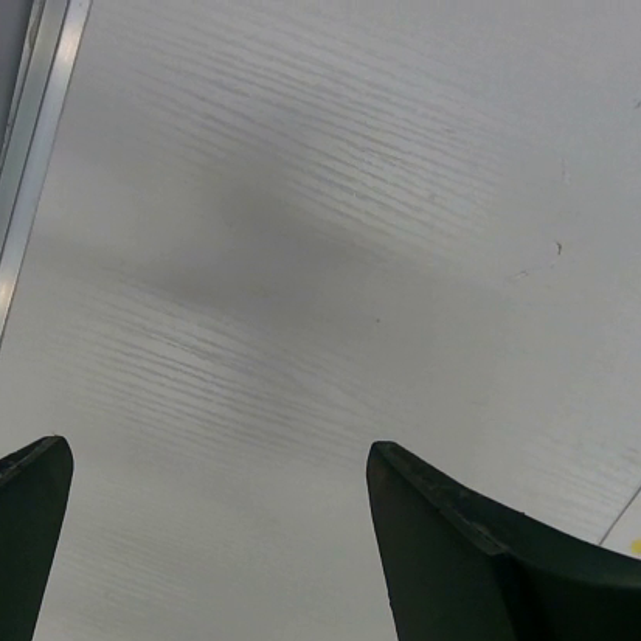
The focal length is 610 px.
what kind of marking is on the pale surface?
faint, roughly parallel streaks
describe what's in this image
A close view of a pale grey-white surface with faint streaks and a few specks, a metal strip at the upper left, and two dark gripper fingers at the bottom.
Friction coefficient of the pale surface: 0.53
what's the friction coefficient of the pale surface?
0.53
What's the approach distance from the fingertips to the metal strip @ (x=6, y=264)? Use centimetres.
about 11 cm
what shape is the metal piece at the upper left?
long, straight and narrow
